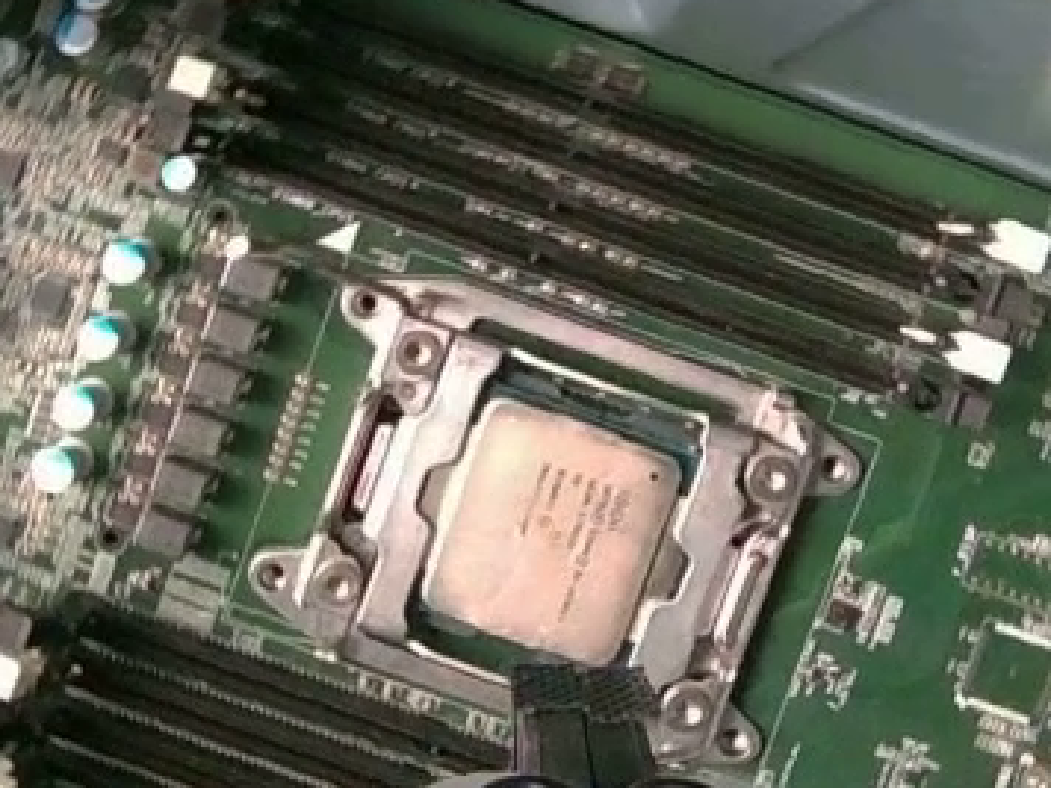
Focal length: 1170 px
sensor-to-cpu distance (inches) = 8.5
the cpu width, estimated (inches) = 1.6
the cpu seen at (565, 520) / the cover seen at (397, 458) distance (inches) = 1.3
